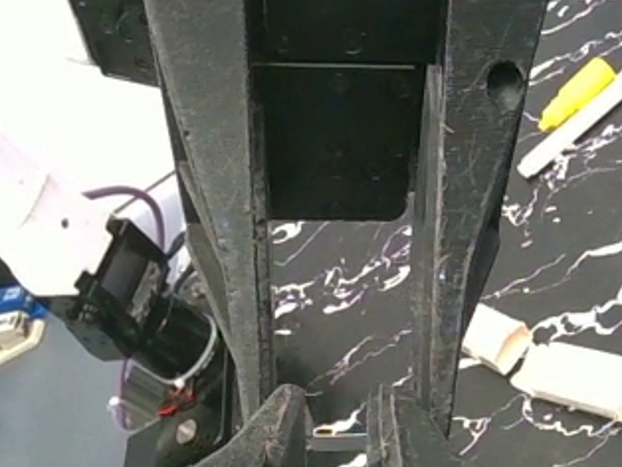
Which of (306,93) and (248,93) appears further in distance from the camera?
(306,93)

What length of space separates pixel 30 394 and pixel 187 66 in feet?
2.38

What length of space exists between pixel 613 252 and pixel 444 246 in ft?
1.06

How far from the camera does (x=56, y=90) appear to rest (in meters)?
0.85

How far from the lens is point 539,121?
1.779 ft

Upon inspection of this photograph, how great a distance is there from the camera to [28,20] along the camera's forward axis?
0.31m

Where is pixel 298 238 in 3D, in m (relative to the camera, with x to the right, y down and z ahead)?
(-0.010, 0.005, 0.667)

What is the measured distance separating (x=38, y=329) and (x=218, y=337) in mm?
332

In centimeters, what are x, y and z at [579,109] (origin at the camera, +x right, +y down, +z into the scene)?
(18.4, -8.4, 52.8)

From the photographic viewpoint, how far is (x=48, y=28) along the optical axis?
1.009ft

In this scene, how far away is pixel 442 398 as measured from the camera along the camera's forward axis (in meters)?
0.16

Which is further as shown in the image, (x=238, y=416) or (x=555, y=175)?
(x=238, y=416)

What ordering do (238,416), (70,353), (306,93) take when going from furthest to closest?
(70,353), (238,416), (306,93)

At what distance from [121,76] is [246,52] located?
6.42 inches

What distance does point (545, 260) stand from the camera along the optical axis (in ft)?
1.56

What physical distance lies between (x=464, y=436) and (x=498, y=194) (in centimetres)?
30.1

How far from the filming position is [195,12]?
15.7cm

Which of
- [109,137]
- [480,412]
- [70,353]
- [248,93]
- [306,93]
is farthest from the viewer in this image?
[109,137]

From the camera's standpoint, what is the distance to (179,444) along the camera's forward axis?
1.938 ft

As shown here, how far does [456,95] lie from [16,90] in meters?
0.79

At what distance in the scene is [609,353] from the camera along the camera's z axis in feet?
1.34

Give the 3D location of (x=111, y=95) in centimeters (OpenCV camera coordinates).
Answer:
(-20.6, -14.2, 85.5)
